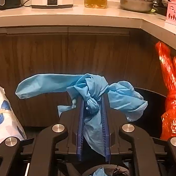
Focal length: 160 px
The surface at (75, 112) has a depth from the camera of 99 mm.
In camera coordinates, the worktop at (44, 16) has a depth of 593 mm.
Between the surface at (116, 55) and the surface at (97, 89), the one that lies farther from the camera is the surface at (116, 55).
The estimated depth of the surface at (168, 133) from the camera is 124 mm.
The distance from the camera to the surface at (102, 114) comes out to 102 mm.
